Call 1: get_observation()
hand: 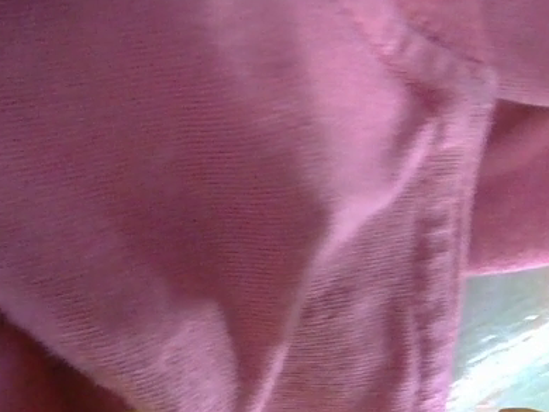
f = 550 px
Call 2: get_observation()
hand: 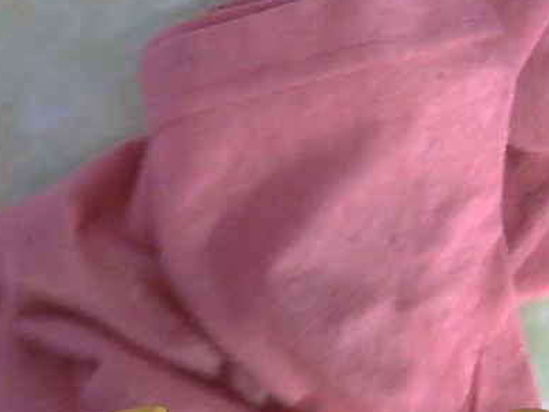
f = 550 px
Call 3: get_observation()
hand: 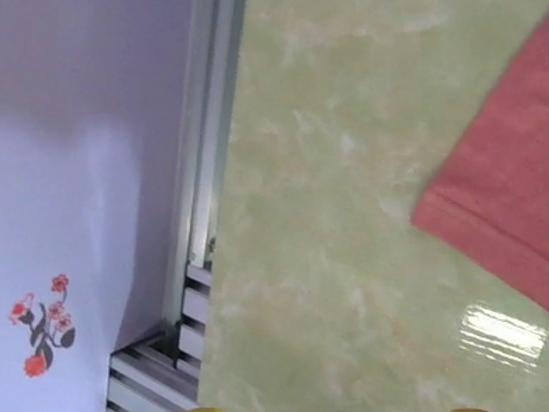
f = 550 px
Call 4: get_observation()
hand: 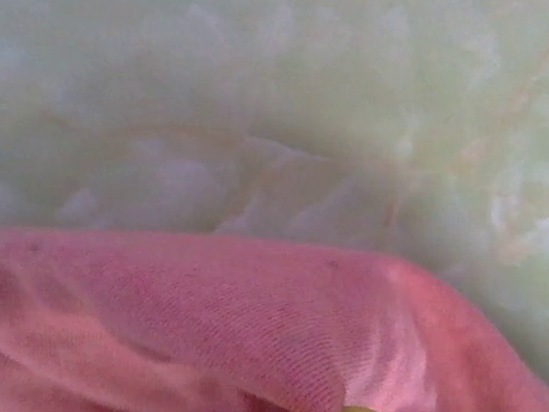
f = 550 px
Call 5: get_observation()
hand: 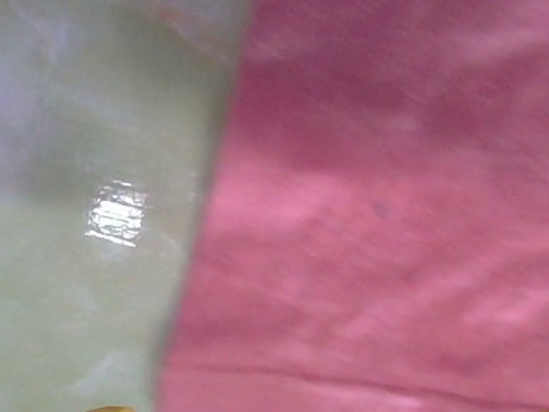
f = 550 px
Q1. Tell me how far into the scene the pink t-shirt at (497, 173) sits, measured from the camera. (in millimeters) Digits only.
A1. 126

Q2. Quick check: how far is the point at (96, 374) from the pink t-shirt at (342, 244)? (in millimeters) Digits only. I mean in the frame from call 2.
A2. 83

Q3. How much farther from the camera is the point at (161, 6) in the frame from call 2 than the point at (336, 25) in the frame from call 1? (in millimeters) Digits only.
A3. 133

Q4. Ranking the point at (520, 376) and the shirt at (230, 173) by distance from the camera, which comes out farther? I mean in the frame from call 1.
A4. point at (520, 376)

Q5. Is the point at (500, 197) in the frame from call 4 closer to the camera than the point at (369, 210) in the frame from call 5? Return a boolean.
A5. False

